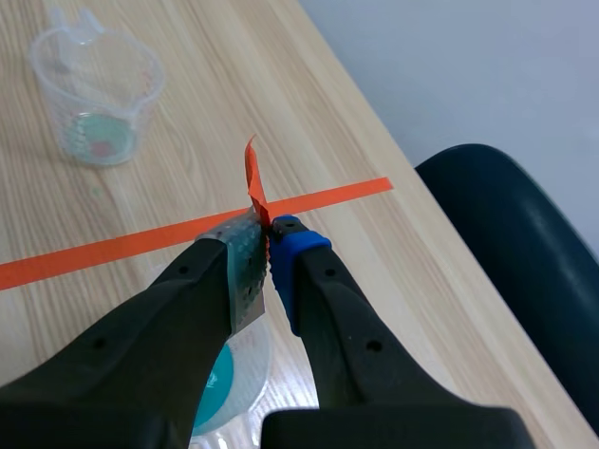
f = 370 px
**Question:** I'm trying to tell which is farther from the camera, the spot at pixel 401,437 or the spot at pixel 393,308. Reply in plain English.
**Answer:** It would be the spot at pixel 393,308.

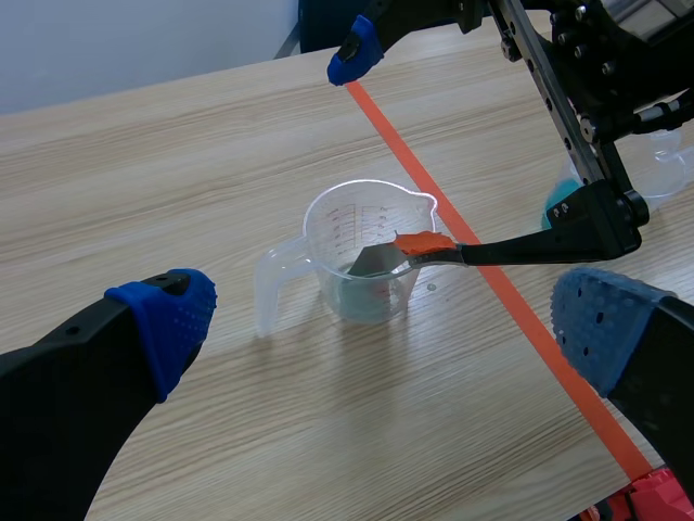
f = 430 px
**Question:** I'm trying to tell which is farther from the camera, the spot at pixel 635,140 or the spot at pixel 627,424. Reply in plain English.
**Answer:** It would be the spot at pixel 635,140.

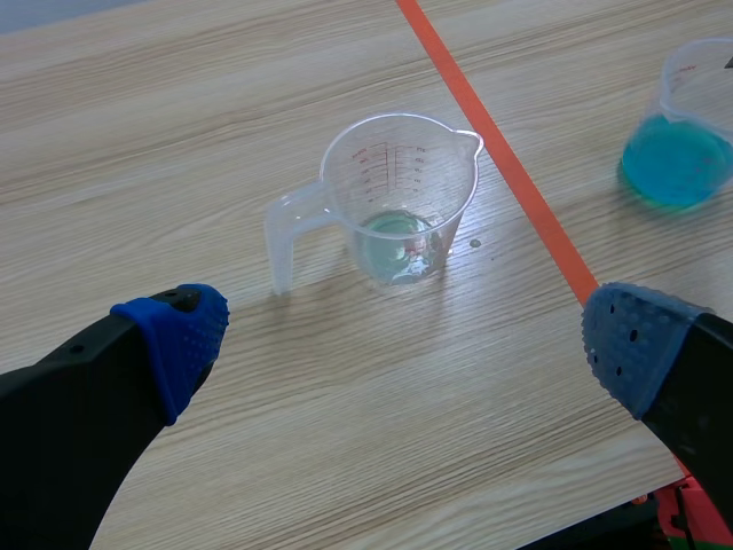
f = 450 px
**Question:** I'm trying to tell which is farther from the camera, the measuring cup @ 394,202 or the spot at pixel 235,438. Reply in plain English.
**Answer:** It would be the measuring cup @ 394,202.

